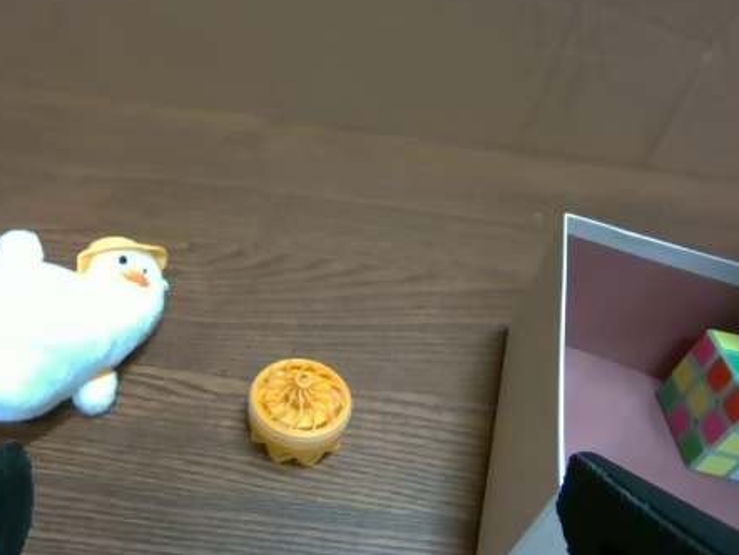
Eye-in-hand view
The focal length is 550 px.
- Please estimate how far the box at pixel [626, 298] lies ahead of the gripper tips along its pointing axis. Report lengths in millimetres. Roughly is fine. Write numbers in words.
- Two hundred thirteen millimetres
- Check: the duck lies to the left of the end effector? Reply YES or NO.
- YES
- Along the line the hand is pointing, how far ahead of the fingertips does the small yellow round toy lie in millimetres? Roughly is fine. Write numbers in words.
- One hundred fifty-two millimetres
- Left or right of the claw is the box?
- Right
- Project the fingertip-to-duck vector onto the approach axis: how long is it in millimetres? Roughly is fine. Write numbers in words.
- One hundred twenty-nine millimetres
